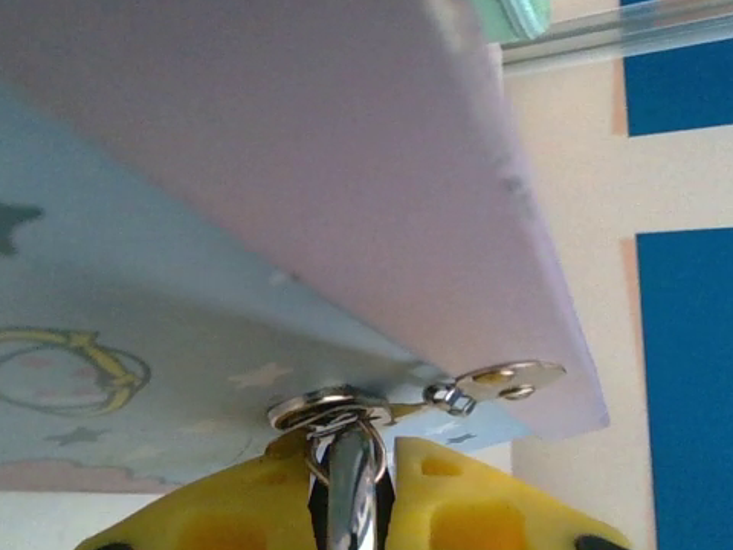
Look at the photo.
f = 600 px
1. how far away is the padlock at <353, 503> from the camera in this shot
A rough figure will do. Tell me briefly.
Depth: 66 mm.
2. Can you tell if point <657, 217> is more than 1000 mm away from the camera? Answer yes or no.
No.
3. what's the real distance point <694, 80> to the padlock at <353, 503>
A rough figure will do. Tell me briefly.
It's about 734 mm.
4. how much farther is point <645, 396> compared to point <345, 495>
A rough figure will do. Tell me briefly.
I'd say 560 mm.
5. Taking depth into account, what's the distance between point <345, 495> and point <397, 485>? A rough figure will do. Tell me briefly.
13 mm
